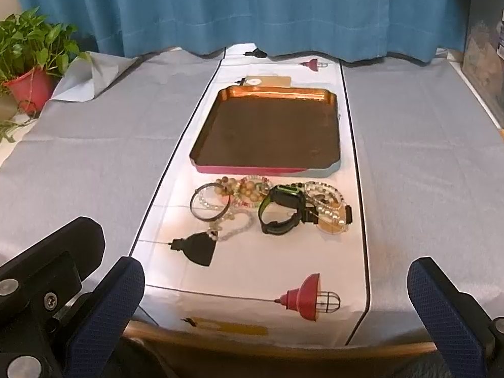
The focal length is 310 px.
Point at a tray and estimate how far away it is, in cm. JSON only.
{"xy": [268, 130], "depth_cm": 58.8}
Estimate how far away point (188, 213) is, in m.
0.453
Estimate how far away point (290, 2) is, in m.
0.684
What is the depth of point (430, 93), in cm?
66.1
